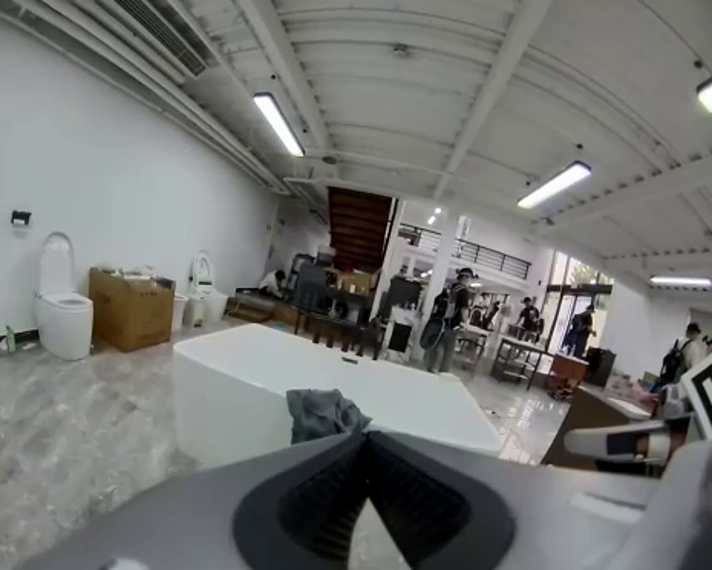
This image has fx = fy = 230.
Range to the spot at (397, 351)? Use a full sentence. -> The range from the camera to the spot at (397, 351) is 323.1 cm.
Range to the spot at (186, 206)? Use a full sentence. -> The range from the camera to the spot at (186, 206) is 264.6 cm.
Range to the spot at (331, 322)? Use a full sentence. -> The range from the camera to the spot at (331, 322) is 354.1 cm.
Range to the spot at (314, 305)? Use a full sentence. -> The range from the camera to the spot at (314, 305) is 380.5 cm.
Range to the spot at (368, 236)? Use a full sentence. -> The range from the camera to the spot at (368, 236) is 500.9 cm.
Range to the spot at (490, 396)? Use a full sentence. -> The range from the camera to the spot at (490, 396) is 256.1 cm.
